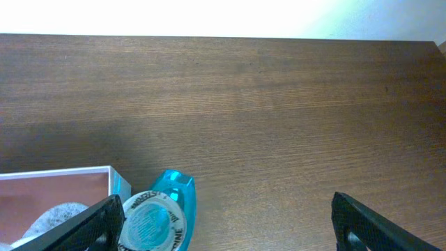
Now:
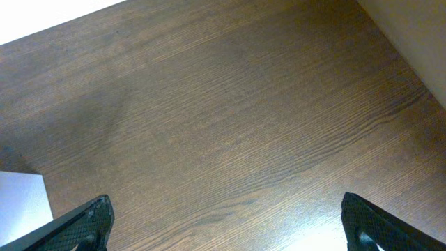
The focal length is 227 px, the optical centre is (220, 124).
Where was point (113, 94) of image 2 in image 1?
[234, 126]
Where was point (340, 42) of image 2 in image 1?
out of view
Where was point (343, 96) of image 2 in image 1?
out of view
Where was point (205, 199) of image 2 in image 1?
out of view
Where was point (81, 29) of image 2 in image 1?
[215, 48]
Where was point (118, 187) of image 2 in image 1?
[218, 241]
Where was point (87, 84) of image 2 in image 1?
[210, 105]
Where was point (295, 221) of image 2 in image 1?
out of view
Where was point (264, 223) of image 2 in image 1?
out of view
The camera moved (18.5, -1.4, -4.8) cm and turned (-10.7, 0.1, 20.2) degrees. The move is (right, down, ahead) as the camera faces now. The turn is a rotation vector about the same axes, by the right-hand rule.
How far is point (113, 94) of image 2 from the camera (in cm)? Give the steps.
In image 1: (234, 126)
Lens distortion: small
Corrected for the turn = (234, 126) rotated by (10.7, -0.1, -20.2) degrees = (226, 79)
Shift in x = 226 - 113 = 113 px
Pixels from centre = 226 - 220 = 6 px
Depth = (focal length * move right - pixels from centre * move ahead) / shift = (227 * 18.5 - 6 * (-4.8)) / 113 = (4199.5 - (-28.8)) / 113 = 4228.3 / 113 = 37.4 cm
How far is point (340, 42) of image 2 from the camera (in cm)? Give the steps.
In image 1: out of view, so can't triangulate
Depth by eye: about 42.4 cm
